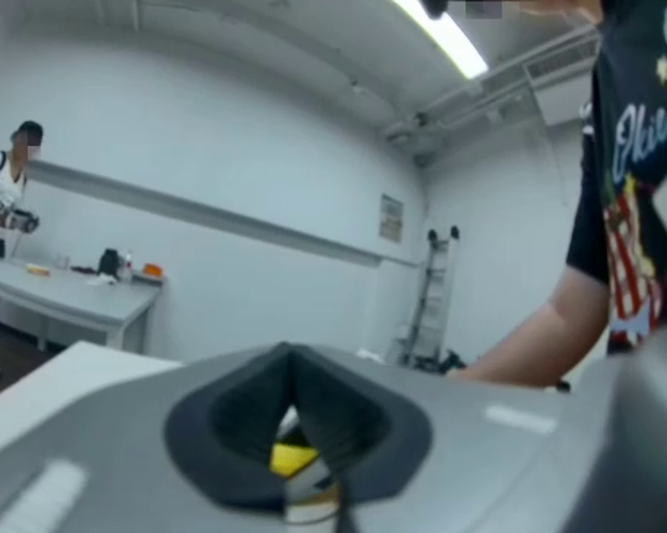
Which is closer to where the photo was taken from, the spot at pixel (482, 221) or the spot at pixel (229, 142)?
Of the spot at pixel (482, 221) and the spot at pixel (229, 142), the camera is closer to the spot at pixel (229, 142).

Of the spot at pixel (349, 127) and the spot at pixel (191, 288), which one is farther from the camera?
Measured from the camera, the farther of the spot at pixel (191, 288) and the spot at pixel (349, 127) is the spot at pixel (349, 127).

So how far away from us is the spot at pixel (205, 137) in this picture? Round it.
The range from the camera to the spot at pixel (205, 137) is 5 feet.

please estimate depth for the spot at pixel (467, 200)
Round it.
The z-distance from the camera to the spot at pixel (467, 200) is 9 feet.

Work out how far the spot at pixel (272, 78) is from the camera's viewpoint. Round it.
The distance between the camera and the spot at pixel (272, 78) comes out to 6 feet.

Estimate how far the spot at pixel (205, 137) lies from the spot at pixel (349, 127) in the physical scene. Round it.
The real-world distance between the spot at pixel (349, 127) and the spot at pixel (205, 137) is approximately 5 feet.

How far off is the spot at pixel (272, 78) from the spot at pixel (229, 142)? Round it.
Going straight from the spot at pixel (229, 142) to the spot at pixel (272, 78) covers 3 feet.

